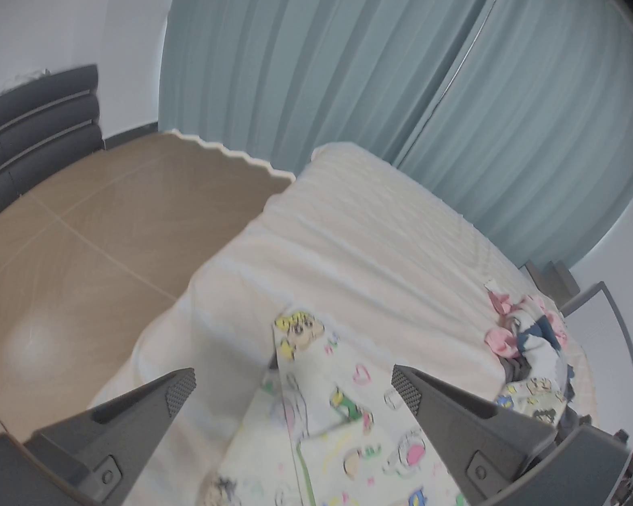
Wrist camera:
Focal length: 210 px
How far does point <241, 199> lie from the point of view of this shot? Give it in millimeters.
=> Looks like 1001 mm.
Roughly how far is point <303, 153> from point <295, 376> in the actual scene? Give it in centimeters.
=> Best guess: 124.7 cm.
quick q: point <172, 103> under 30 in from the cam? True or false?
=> false
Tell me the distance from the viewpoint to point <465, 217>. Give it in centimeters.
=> Somewhere near 116.3 cm.
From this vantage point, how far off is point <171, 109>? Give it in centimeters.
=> That's 108.0 cm.
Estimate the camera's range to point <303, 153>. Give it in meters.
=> Point <303, 153> sits about 1.195 m away.
